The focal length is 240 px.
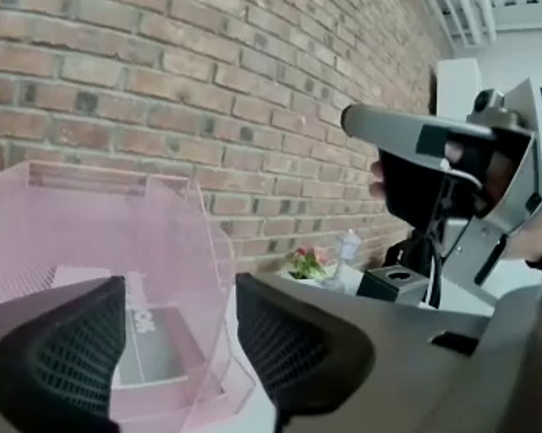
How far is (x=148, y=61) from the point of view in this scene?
33.5 cm

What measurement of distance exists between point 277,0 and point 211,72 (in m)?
0.31

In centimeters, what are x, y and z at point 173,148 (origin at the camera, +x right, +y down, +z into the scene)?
(-18.9, -13.4, 43.0)

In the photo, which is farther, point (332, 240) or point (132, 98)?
point (332, 240)

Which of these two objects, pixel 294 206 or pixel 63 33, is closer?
pixel 63 33

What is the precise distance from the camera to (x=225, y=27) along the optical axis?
0.42 m

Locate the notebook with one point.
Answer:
(143, 333)

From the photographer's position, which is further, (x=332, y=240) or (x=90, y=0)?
(x=332, y=240)

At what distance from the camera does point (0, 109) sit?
0.610ft

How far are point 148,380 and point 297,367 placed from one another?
0.634 feet

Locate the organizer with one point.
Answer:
(71, 236)

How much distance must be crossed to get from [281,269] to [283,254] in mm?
50

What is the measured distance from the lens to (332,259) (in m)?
1.00

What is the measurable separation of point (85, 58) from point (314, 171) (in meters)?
0.68

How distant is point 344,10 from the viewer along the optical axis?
0.68 meters

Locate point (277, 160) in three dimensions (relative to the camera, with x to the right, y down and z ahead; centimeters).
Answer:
(2.0, -14.5, 63.4)

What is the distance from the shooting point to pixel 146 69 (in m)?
0.34

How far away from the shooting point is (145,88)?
0.35 metres

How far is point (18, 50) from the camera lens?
0.17 meters
